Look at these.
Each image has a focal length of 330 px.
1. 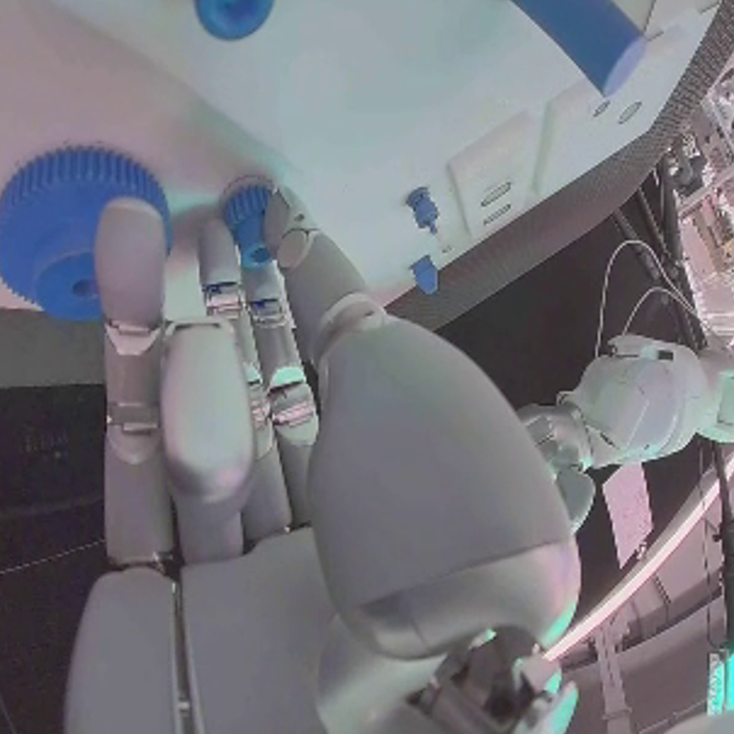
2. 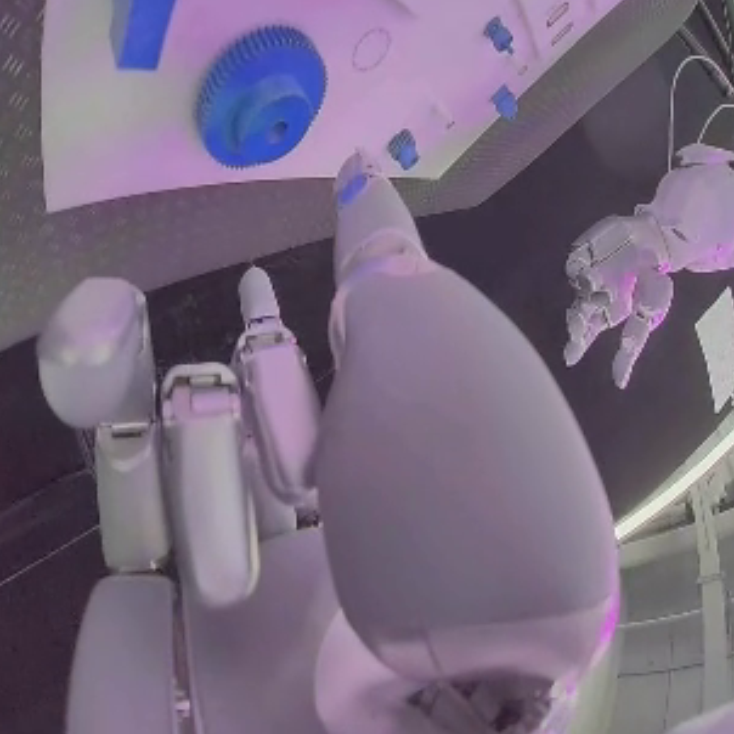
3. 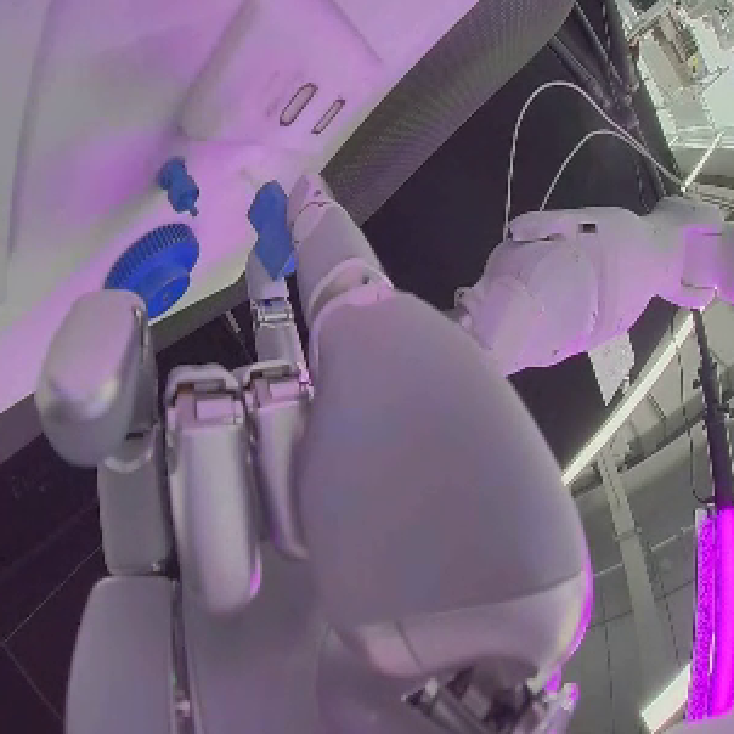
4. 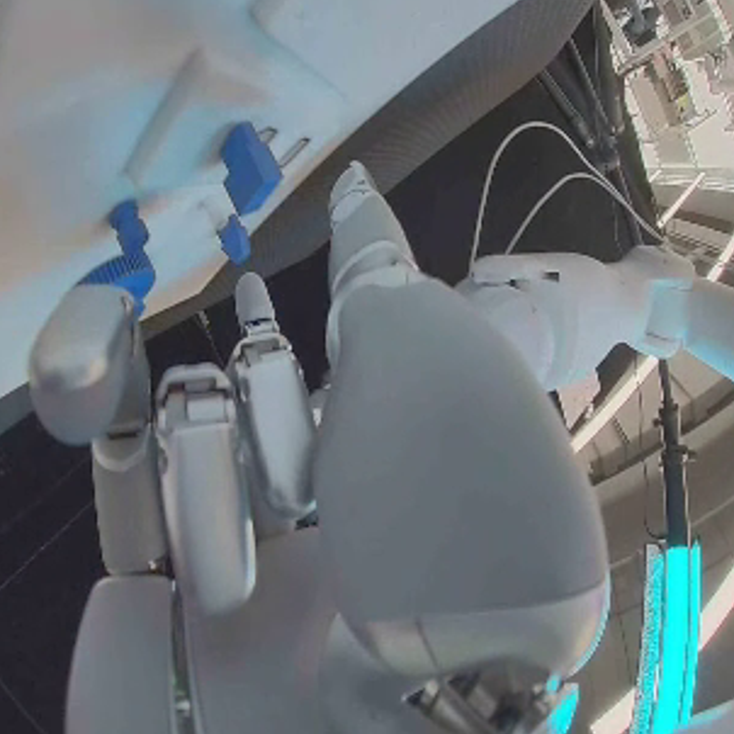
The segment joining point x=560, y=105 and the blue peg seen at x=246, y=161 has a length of 695 mm.
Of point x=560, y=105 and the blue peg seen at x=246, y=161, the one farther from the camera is point x=560, y=105.
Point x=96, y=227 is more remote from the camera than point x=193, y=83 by 26 mm.
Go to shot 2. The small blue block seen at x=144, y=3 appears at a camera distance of 45 mm.
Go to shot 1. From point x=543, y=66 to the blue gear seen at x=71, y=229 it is 192 mm.
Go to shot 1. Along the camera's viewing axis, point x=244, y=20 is 39 mm out.
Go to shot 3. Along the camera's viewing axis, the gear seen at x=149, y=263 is 143 mm out.
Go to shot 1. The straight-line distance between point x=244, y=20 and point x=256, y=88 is 31 mm.
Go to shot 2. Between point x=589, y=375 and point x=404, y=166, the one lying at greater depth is point x=589, y=375.
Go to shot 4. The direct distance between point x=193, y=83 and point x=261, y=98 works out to 37 mm.
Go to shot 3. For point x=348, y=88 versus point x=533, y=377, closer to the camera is point x=348, y=88.
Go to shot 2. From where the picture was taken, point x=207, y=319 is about 661 mm away.
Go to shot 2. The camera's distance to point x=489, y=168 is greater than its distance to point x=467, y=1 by 357 mm.
